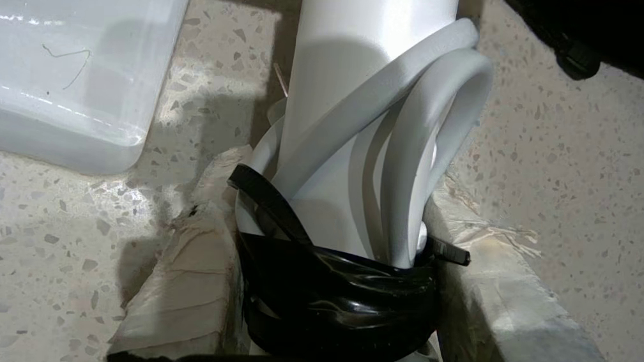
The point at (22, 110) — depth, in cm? 13.0 cm
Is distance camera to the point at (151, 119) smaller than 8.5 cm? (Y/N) N
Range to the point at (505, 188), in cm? 20.2 cm
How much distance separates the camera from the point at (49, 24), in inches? 5.3 in
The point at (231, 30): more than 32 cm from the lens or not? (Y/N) N
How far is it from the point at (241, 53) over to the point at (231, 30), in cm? 0.9 cm
